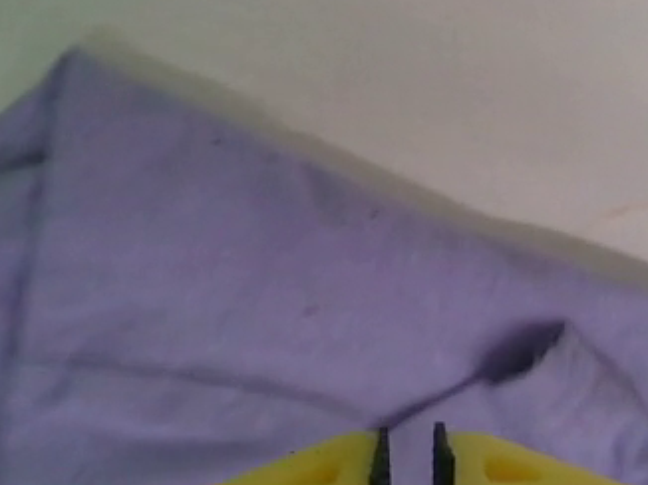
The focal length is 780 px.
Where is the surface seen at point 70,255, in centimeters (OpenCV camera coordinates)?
(-5.7, 0.3, 18.2)

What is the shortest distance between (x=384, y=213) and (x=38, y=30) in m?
0.091

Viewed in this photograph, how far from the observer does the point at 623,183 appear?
200 millimetres

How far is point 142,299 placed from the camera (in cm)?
18.4

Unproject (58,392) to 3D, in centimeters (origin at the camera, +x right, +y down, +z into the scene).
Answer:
(-5.8, 3.3, 18.2)

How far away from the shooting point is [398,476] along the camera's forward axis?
191 millimetres

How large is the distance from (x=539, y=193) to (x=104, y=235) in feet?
0.349

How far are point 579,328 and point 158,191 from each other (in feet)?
0.361

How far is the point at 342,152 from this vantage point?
190 millimetres

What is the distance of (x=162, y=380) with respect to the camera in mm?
185

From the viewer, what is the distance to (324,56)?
0.622ft

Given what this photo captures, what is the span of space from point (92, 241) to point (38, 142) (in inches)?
0.99

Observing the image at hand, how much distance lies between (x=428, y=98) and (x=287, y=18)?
40 mm

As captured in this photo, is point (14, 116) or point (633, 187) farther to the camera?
point (633, 187)

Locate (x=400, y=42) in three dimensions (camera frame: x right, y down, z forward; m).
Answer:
(0.019, -0.050, 0.192)

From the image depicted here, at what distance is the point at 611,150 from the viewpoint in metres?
0.199

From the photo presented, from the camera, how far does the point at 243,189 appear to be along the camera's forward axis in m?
0.186

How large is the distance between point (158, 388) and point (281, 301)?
0.111ft

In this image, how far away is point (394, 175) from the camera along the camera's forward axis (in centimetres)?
19.2
